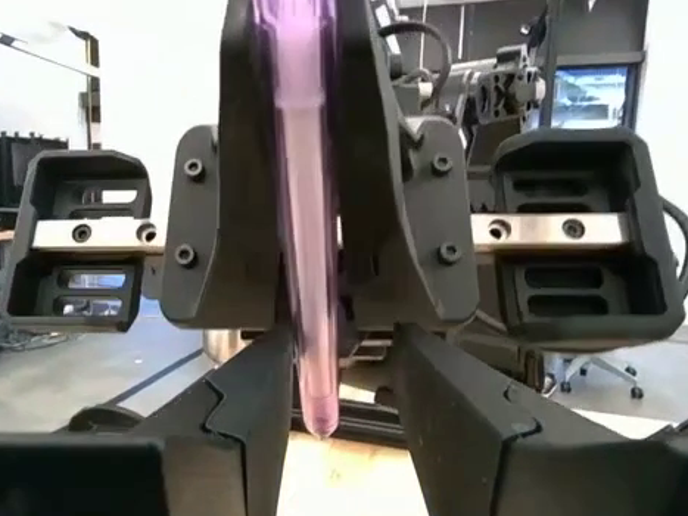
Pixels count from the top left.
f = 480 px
- closest to lens, pixel (221, 294) or pixel (489, 370): Pixel (489, 370)
- 3D distance between pixel (355, 263) and pixel (30, 415): 2826 mm
- camera-to-pixel (30, 415) distance: 2283 mm
